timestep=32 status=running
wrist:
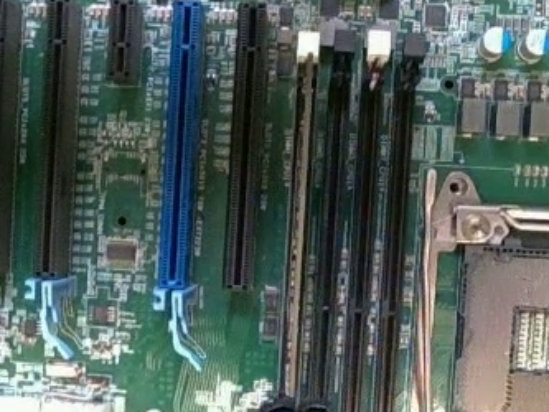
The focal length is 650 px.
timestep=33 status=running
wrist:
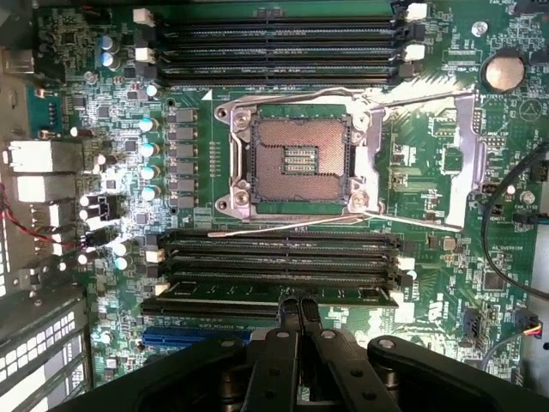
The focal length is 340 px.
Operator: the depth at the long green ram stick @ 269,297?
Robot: around 20.0 cm
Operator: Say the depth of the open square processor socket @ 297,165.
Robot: around 20.2 cm
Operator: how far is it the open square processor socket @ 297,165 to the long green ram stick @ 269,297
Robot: around 8.0 cm
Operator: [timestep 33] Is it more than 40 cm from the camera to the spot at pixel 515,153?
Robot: no
